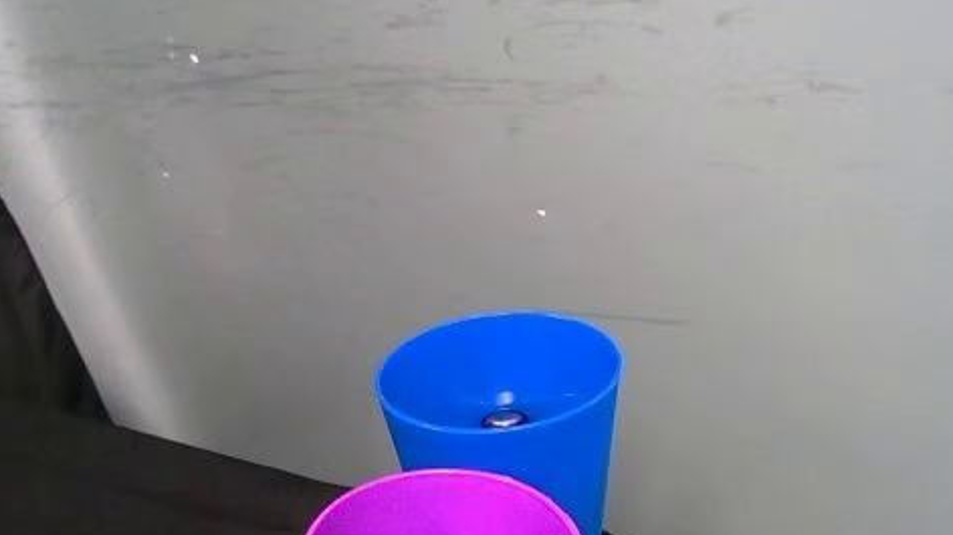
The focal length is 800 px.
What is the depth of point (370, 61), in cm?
63.6
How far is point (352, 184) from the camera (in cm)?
71.1
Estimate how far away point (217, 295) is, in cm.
88.8
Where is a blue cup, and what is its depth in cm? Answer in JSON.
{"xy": [525, 416], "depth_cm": 20.8}
